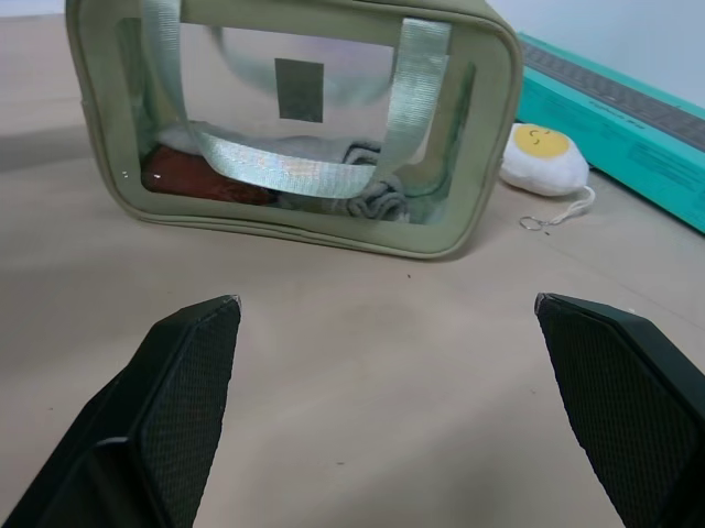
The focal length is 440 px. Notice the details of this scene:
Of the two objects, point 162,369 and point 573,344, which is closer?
point 162,369

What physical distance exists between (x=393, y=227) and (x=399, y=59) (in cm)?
10.4

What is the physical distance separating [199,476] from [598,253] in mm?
346

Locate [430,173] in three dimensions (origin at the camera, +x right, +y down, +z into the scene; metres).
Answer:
(0.053, -0.057, 0.278)

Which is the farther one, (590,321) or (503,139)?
(503,139)

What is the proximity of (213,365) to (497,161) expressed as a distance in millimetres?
220

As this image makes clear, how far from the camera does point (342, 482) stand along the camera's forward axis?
18.6 cm

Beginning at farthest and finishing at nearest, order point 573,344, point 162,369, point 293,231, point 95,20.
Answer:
point 293,231 → point 95,20 → point 573,344 → point 162,369

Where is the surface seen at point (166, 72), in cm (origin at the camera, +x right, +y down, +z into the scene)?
(-9.3, -9.9, 22.7)

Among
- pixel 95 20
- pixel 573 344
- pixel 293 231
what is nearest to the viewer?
pixel 573 344

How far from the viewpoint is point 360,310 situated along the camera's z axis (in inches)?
10.40

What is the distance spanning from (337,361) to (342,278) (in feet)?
0.213

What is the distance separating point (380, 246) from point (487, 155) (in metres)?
0.089

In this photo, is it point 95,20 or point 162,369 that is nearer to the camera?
point 162,369

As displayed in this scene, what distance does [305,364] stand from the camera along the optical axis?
23.0 centimetres

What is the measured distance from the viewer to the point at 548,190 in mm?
376

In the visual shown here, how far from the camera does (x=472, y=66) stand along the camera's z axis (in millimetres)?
230

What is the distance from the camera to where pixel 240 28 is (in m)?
0.222

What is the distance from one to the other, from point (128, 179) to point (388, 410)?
21.4 cm

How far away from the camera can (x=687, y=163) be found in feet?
1.207

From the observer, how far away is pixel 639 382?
0.066 meters

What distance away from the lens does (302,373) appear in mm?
226

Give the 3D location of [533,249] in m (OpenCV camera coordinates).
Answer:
(0.142, -0.011, 0.331)
